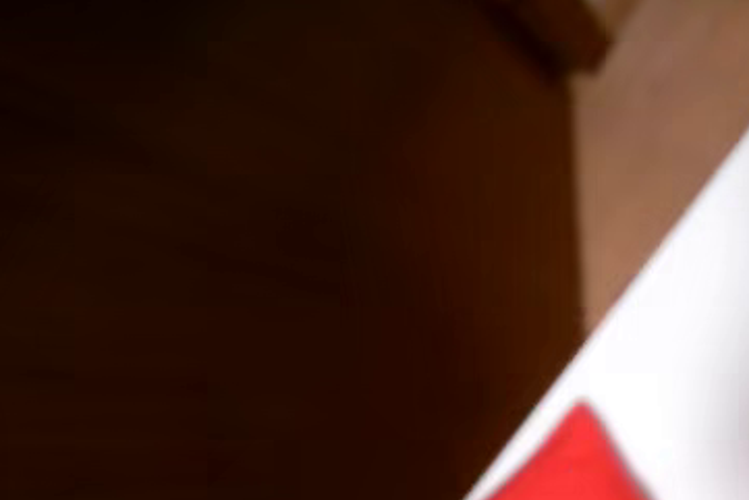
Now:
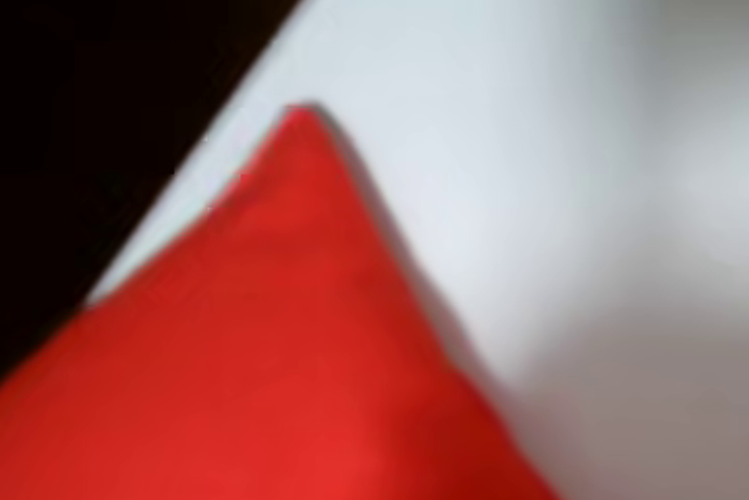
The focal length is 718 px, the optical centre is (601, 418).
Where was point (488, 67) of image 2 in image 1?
[680, 383]
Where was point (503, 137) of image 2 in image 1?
[688, 414]
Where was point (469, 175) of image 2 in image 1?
[672, 432]
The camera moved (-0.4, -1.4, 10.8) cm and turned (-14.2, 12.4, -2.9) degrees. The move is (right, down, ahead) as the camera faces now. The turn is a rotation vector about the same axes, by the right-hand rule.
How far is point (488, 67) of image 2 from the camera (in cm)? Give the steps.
Same point in image 1: (680, 383)
Lens distortion: small
With the camera's turn undone = (680, 383) rotated by (14.2, -12.4, 2.9) degrees = (530, 198)
Shift in y = 198 − 67 = 131 px
Pixels from centre = 198 − 418 = -220 px
Depth = (focal length × move down − pixels from centre × move ahead) ÷ shift = (718 × (-1.4) − (-220) × 10.8) ÷ 131 = (-1005.2 − (-2376)) ÷ 131 = 1370.8 ÷ 131 = 10.5 cm
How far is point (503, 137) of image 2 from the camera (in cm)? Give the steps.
Same point in image 1: (688, 414)
Lens distortion: small
With the camera's turn undone = (688, 414) rotated by (14.2, -12.4, 2.9) degrees = (536, 232)
Shift in y = 232 − 137 = 95 px
Pixels from centre = 232 − 418 = -186 px
Depth = (focal length × move down − pixels from centre × move ahead) ÷ shift = (718 × (-1.4) − (-186) × 10.8) ÷ 95 = (-1005.2 − (-2008.8)) ÷ 95 = 1003.6 ÷ 95 = 10.6 cm
